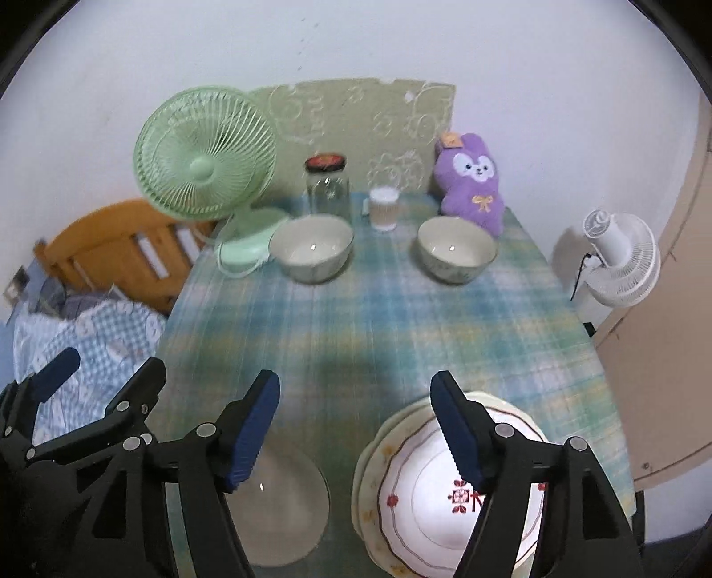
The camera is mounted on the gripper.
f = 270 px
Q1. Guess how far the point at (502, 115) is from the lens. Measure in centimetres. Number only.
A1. 42.2

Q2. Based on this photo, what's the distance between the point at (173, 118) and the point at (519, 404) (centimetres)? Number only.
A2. 56.7

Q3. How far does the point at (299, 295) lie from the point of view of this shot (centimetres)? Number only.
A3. 41.6

